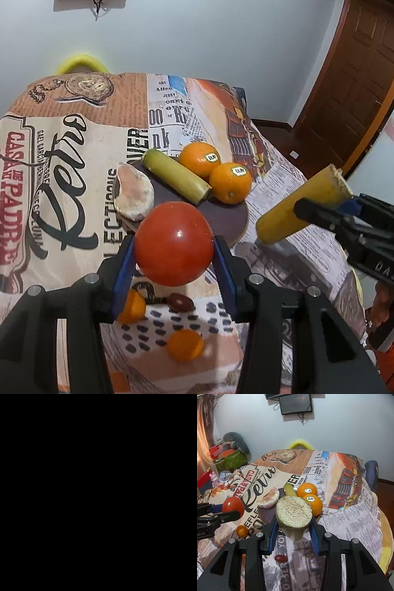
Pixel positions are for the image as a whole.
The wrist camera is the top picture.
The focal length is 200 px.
[INFO] the plate at (240, 222) depth beyond the tomato at (174, 243): 17.7 cm
[INFO] the tablecloth at (70, 208) depth beyond the spot at (162, 353): 7.2 cm
[INFO] the spot at (321, 227) depth beyond the spot at (96, 291): 6.6 cm
